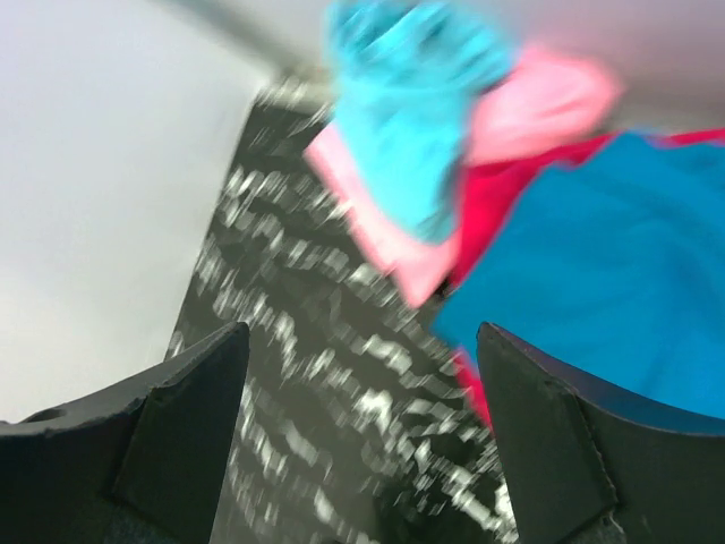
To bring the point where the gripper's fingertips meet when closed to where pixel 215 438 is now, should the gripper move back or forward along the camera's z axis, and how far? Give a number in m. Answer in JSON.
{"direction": "back", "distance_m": 0.032}

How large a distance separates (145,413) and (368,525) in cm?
39.8

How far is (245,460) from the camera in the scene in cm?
52.5

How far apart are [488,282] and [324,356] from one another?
24.7 centimetres

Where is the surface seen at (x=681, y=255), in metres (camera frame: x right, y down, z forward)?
(0.155, -0.010, 0.216)

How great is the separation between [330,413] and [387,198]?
23.3cm

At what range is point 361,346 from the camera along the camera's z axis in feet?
1.454

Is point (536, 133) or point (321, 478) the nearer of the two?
point (536, 133)

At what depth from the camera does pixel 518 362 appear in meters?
0.112

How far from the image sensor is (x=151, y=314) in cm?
61.4

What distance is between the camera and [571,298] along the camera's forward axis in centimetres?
24.0

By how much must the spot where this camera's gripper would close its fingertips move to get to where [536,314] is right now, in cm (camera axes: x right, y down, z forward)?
(9.7, 0.2, 10.0)

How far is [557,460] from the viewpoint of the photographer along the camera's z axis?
0.089m

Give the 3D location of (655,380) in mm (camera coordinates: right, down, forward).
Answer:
(145, 52, 221)

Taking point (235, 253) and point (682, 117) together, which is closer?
point (682, 117)

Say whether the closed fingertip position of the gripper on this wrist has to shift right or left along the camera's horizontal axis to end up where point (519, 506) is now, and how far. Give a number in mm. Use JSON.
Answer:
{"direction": "right", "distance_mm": 40}

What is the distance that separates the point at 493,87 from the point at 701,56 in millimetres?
128

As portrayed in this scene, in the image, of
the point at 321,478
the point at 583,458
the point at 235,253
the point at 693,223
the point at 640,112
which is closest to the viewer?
the point at 583,458

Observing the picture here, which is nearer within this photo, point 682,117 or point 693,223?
point 693,223

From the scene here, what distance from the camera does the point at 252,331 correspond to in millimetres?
543

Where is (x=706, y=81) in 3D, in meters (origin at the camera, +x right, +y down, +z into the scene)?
(0.201, -0.116, 0.260)

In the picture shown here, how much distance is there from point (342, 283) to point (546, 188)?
24.8cm

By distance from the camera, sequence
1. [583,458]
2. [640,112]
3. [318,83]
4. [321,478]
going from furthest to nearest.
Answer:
1. [318,83]
2. [321,478]
3. [640,112]
4. [583,458]

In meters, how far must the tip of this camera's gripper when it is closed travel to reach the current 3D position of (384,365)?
0.284

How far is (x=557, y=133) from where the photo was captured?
32.0 centimetres

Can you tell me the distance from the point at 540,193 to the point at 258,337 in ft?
1.232

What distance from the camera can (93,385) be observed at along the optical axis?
590 millimetres
